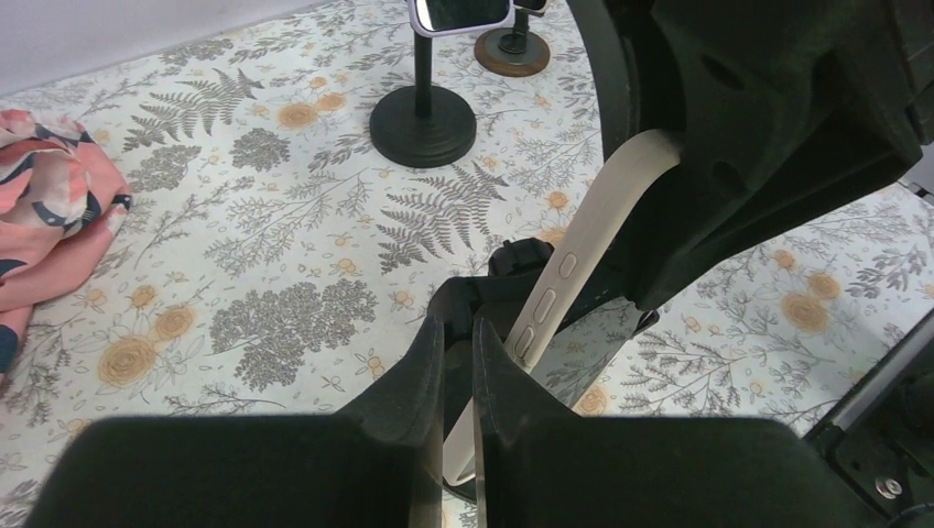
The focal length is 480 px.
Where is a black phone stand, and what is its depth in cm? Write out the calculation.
Location: (423, 120)
Endpoints: (396, 91), (475, 135)
Size in the image = √((475 − 396)² + (135 − 91)²) = 90 px
Actual size ≈ 10.0 cm
Distance from the camera = focal length × actual size / size in the image = 480 × 10.0 / 90 = 53.3 cm
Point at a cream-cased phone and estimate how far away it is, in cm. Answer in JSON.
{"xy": [643, 158], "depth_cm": 10.4}
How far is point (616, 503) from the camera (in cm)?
3.0
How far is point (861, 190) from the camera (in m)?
0.118
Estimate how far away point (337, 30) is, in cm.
59.0
